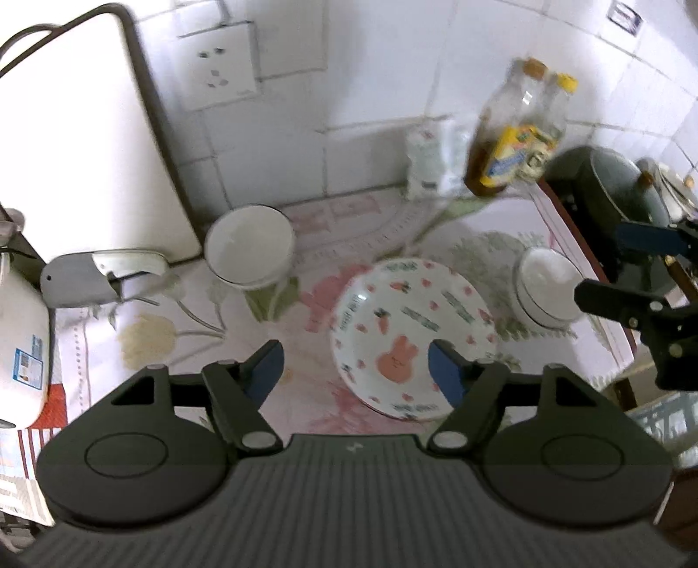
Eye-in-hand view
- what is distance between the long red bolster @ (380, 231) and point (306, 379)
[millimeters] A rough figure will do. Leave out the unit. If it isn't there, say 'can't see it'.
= can't see it
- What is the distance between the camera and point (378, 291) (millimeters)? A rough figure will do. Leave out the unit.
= 415
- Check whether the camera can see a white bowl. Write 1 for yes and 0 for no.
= 1
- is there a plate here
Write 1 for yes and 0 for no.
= 1
